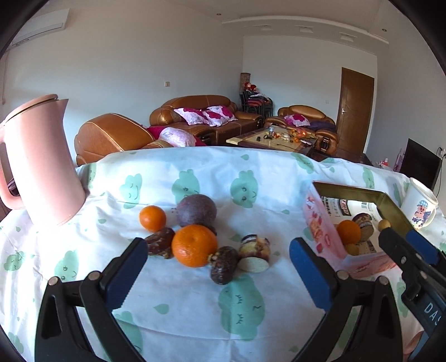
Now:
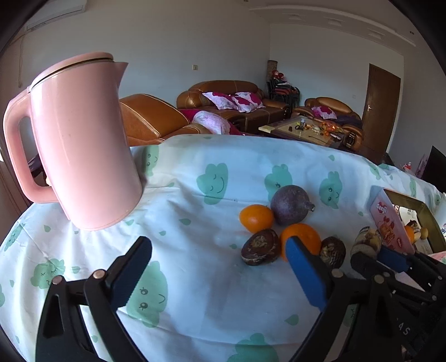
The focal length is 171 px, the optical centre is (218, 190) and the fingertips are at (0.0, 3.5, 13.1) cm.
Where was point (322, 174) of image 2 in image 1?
[232, 175]
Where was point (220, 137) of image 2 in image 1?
[143, 152]
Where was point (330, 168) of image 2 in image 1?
[241, 167]
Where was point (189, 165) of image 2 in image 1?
[115, 178]
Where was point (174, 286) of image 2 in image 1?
[82, 266]
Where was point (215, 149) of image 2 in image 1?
[133, 162]
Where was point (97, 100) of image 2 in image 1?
[45, 132]
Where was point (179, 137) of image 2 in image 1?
[112, 155]
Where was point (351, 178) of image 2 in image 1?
[270, 175]
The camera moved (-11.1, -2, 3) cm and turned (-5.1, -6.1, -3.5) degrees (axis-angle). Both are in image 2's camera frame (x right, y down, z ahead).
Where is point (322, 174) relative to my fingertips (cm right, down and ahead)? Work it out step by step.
Same point in image 1: (232, 175)
Lens distortion: too large to triangulate
Depth ≈ 23.1 cm
Right of the camera ≈ 16.4 cm
Down from the camera ≈ -2.5 cm
From the fingertips = (right, down, depth) − fingertips = (16.4, -2.5, 23.1) − (0.0, 3.5, 13.1) = (16.4, -6.0, 10.0) cm
If I closed now, would that point be between the fingertips? no
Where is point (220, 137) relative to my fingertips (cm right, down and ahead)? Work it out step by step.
Same point in image 1: (143, 152)
Lens distortion: too large to triangulate
Depth ≈ 27.1 cm
Right of the camera ≈ 0.5 cm
Down from the camera ≈ -8.6 cm
From the fingertips = (right, down, depth) − fingertips = (0.5, -8.6, 27.1) − (0.0, 3.5, 13.1) = (0.5, -12.1, 14.0) cm
If I closed now, would that point be between the fingertips? no
